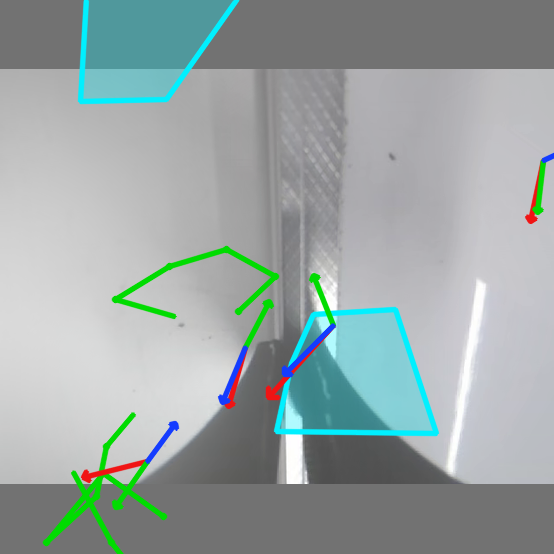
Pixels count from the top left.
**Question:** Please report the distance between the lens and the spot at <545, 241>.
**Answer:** Maybe 0.119 metres.

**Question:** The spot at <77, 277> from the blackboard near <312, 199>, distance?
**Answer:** Close to 0.060 metres.

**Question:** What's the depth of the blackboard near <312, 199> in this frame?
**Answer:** Looks like 0.103 metres.

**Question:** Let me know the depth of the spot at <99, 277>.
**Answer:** Looks like 0.106 metres.

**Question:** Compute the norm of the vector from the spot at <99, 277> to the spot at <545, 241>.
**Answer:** Just about 0.120 metres.

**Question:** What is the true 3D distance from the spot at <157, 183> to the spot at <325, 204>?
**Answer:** It comes to 0.040 metres.

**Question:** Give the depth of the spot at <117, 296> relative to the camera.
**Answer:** Somewhere near 0.108 metres.

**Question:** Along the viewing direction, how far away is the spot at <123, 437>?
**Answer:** Roughly 0.122 metres.

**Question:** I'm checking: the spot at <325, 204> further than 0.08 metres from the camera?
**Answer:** Yes

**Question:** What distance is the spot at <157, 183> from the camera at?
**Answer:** Close to 0.100 metres.

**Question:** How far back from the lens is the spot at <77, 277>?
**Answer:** Maybe 0.105 metres.

